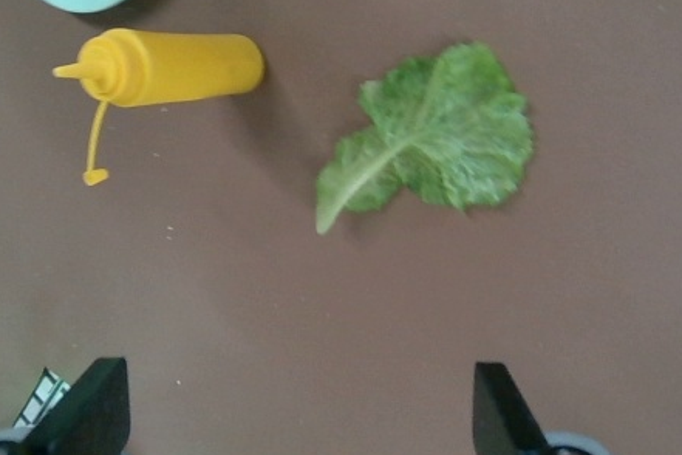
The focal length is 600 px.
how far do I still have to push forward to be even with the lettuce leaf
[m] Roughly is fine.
0.25 m

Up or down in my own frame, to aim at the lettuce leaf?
up

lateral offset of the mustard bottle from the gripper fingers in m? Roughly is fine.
0.10 m left

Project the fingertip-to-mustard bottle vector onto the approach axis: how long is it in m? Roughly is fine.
0.23 m

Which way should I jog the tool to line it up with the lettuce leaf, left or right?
right

